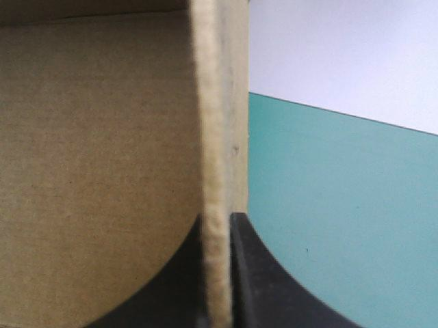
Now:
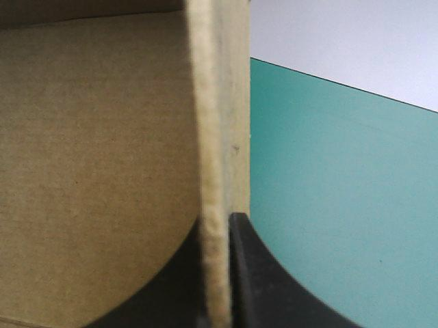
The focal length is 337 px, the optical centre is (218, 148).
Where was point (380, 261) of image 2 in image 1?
[310, 248]
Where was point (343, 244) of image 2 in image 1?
[277, 238]
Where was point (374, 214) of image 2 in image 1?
[303, 207]
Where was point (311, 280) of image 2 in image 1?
hidden
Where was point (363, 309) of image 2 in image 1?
hidden
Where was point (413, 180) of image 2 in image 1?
[334, 175]
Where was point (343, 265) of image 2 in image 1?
[279, 256]
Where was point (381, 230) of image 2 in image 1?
[309, 221]
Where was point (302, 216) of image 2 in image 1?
hidden
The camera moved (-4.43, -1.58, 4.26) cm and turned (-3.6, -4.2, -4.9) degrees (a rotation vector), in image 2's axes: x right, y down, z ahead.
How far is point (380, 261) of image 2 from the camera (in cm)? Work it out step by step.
Same point in image 1: (310, 248)
Lens distortion: small
Without the rotation = (310, 248) rotated by (3.6, 4.2, 4.9) degrees = (327, 236)
Shift in x = 327 - 380 = -53 px
Pixels from centre = 327 - 218 = 109 px
Depth = (focal length * move right - pixels from centre * move ahead) / shift = (337 * (-4.43) - 109 * 4.26) / (-53) = (-1492.91 - 464.34) / (-53) = -1957.25 / (-53) = 36.9 cm
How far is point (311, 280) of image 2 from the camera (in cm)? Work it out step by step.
Same point in image 1: hidden, so can't triangulate
Depth by eye ≈ 37.9 cm
